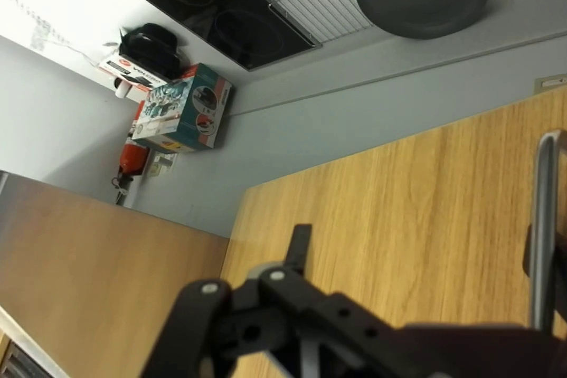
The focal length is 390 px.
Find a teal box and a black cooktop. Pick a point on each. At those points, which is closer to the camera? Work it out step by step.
Teal box: at (179, 115), depth ≈ 116.8 cm
Black cooktop: at (247, 27), depth ≈ 102.4 cm
Depths: 102.4 < 116.8
Closer: black cooktop
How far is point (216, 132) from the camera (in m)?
1.26
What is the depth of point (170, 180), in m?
1.44
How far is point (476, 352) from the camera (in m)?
0.09
